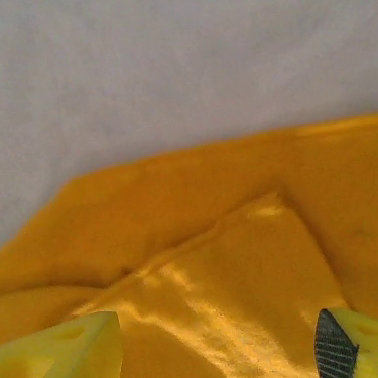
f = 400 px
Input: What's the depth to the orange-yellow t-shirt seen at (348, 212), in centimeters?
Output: The depth is 17.1 cm.
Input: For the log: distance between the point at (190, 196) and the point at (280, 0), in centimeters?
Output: Roughly 10.0 cm in a straight line.
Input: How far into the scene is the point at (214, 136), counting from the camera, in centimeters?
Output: Around 19.1 cm.
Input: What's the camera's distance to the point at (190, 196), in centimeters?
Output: Looks like 20.2 cm.
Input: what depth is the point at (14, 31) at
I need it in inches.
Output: The depth is 9.0 in.
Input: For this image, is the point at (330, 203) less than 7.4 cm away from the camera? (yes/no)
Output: no
